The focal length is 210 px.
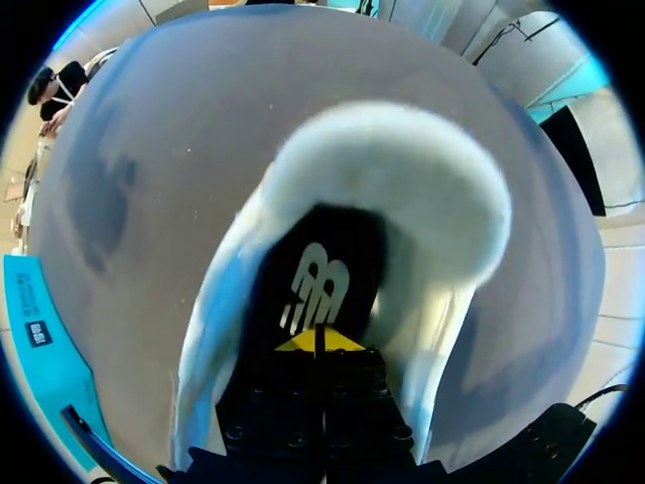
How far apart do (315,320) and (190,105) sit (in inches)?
8.71

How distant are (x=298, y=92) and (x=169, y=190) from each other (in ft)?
0.45

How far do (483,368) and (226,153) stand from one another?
0.967 ft

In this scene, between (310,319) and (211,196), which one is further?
(211,196)

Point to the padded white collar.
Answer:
(403, 171)

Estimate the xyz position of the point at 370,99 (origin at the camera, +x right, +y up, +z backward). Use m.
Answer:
(0.043, 0.127, -0.148)

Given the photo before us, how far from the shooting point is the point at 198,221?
138 millimetres

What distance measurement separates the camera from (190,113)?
0.478ft

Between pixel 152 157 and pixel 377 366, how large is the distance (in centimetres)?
23.4

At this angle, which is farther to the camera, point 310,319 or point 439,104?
point 439,104

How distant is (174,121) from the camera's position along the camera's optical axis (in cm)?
14.5

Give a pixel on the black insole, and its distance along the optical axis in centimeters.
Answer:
[323, 257], 10.5 centimeters

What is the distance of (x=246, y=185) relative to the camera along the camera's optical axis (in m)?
0.14

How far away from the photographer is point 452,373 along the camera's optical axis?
133 mm

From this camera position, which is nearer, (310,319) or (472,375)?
(310,319)

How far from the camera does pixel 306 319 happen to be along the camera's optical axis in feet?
0.34

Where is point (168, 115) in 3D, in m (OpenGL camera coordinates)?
(-0.156, 0.136, -0.146)

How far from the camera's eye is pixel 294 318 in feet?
0.34

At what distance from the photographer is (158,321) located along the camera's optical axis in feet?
0.43
